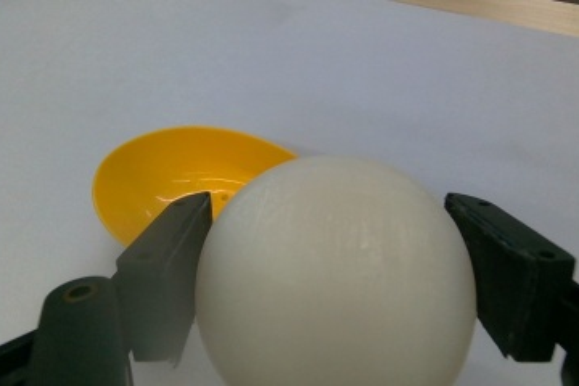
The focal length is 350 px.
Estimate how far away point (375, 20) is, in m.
0.292
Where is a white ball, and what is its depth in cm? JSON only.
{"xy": [336, 285], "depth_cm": 6.4}
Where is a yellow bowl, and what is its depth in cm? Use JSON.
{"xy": [180, 161], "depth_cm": 18.7}
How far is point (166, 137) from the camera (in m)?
0.180
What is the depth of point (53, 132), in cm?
26.6
